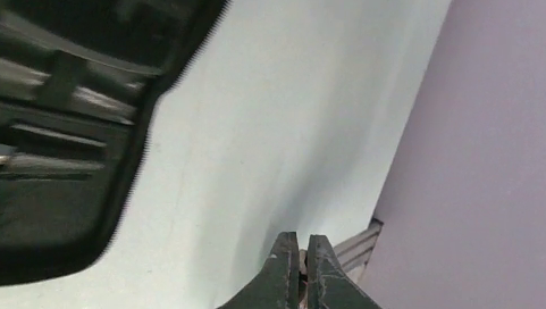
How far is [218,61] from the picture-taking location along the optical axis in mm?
343

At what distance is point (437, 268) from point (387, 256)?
8.6 centimetres

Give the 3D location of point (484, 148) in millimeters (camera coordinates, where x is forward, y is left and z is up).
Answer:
(679, -303, 9)

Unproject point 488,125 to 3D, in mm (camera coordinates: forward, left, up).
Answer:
(672, -306, 41)

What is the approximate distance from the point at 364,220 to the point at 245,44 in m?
0.449

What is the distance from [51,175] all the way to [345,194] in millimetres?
426

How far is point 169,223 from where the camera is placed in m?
0.371

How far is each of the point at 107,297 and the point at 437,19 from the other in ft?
1.701

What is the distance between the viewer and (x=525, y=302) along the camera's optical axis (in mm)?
669

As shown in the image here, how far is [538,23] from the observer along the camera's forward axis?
0.619m

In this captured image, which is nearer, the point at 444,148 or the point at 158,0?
the point at 158,0

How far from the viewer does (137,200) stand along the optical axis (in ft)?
1.099

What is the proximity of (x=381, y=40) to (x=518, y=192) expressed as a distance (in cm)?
31.4

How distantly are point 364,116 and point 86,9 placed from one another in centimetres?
39.6

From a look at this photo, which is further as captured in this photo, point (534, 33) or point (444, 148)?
point (444, 148)

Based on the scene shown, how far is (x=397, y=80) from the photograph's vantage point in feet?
2.008

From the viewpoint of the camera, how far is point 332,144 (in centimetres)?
53.7

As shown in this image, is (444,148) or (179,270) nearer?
(179,270)

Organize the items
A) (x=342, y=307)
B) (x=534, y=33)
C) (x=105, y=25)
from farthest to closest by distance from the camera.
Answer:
(x=534, y=33) > (x=105, y=25) > (x=342, y=307)

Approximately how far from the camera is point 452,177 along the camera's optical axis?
0.713 metres

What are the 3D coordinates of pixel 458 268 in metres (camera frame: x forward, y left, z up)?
(0.725, -0.286, -0.176)

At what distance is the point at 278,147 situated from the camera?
0.451 meters

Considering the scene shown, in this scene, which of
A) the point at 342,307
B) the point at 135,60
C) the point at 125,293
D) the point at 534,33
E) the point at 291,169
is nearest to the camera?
the point at 342,307
